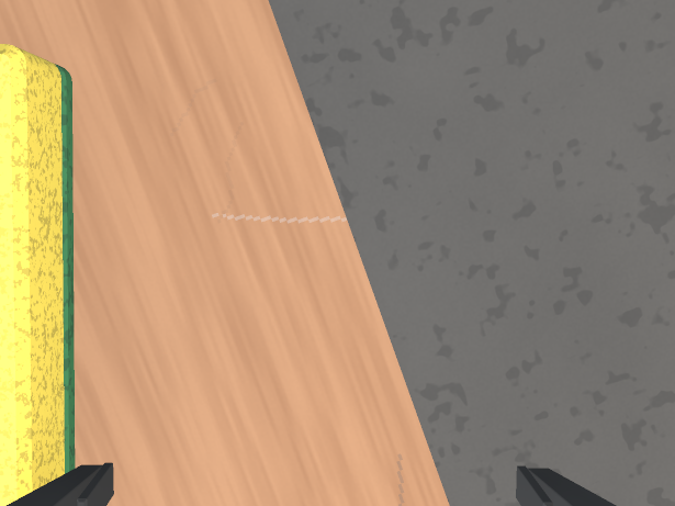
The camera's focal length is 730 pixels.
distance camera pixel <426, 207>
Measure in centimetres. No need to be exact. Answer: 16 cm
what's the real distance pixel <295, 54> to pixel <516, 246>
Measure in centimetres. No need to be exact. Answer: 6 cm
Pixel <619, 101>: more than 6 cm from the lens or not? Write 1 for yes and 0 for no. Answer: 1
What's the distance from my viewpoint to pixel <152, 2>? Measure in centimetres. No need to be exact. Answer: 15 cm
